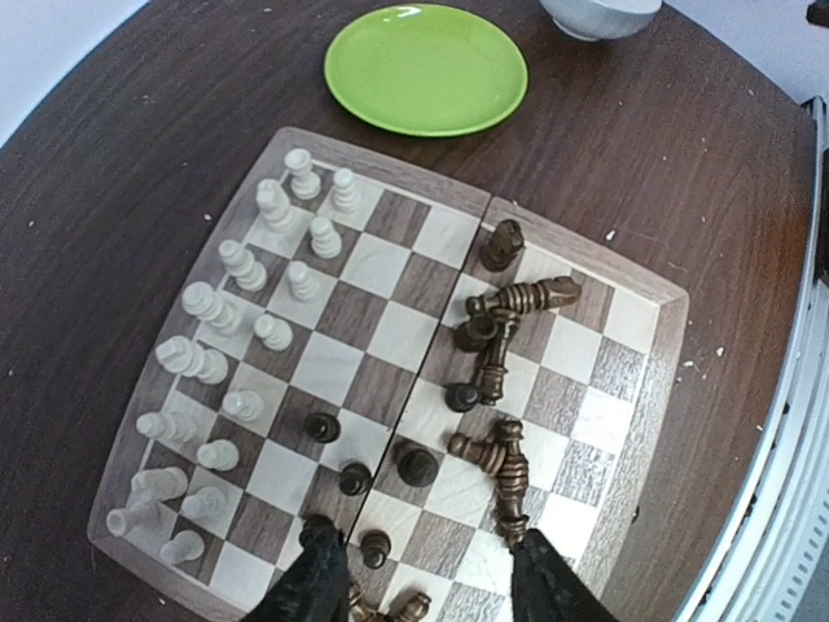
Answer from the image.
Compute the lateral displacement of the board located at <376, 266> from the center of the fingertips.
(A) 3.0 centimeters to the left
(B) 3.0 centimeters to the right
A

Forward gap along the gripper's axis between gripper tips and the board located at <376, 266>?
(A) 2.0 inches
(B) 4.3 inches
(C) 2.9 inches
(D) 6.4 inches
D

